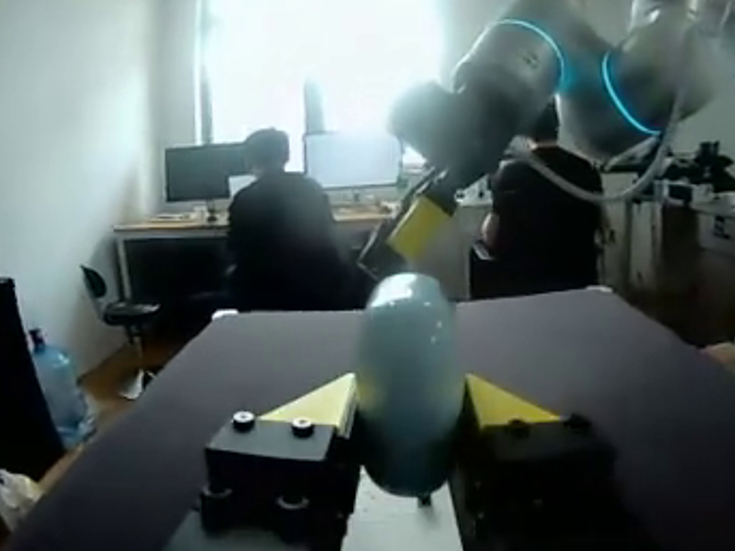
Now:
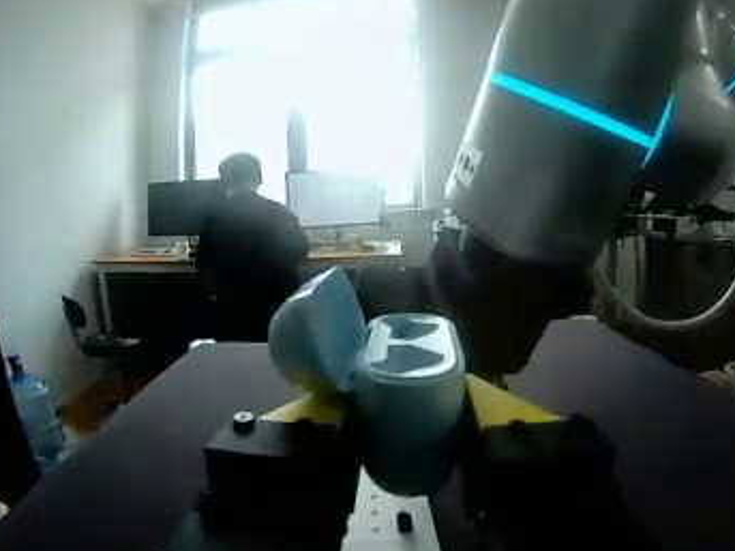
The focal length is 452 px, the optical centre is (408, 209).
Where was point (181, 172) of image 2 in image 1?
[197, 136]
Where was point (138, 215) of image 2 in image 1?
[155, 181]
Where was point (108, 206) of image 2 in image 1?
[125, 174]
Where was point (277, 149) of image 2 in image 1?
[295, 111]
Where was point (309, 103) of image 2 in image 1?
[325, 65]
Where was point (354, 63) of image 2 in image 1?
[370, 23]
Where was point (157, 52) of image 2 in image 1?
[170, 18]
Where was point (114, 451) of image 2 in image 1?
[146, 431]
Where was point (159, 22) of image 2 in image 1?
out of view
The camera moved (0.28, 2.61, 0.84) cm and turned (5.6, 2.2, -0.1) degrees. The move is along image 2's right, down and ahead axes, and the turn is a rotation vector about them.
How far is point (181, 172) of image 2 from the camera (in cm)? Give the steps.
Match in image 1: (197, 136)
Lens distortion: too large to triangulate
Depth ≈ 277.0 cm
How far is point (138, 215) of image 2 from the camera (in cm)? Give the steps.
Match in image 1: (155, 181)
Lens distortion: too large to triangulate
Depth ≈ 263.0 cm
